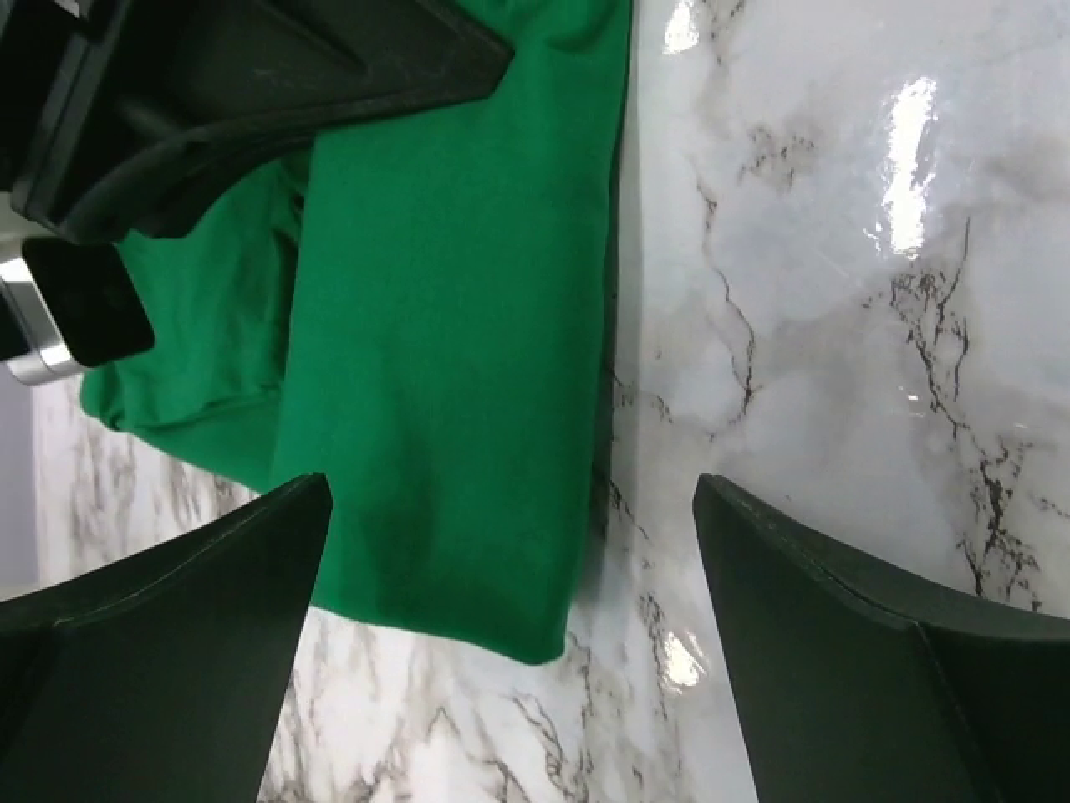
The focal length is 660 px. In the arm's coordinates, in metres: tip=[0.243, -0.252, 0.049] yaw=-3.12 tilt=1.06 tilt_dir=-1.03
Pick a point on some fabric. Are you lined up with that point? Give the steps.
Fabric: at (432, 385)
Going straight down, the gripper lands at: (522, 490)
Offset right in the picture ≈ -0.018 m
Offset up in the picture ≈ 0.024 m
Picture right, in the arm's axes = (cos(yaw), sin(yaw)) = (cos(-3.12), sin(-3.12)) = (-1.000, -0.022)
Picture up, in the arm's axes = (-sin(yaw), cos(yaw)) = (0.022, -1.000)
Move = offset right * picture right + offset up * picture up = -0.018 * (-1.000, -0.022) + 0.024 * (0.022, -1.000) = (0.019, -0.024) m
Target = tip + move = (0.243, -0.252) + (0.019, -0.024) = (0.262, -0.276) m
Length of the move = sqrt(0.019^2 + (-0.024)^2) = 0.031 m
Lined up (within 0.02 m)? 0.031 >= 0.02, so no
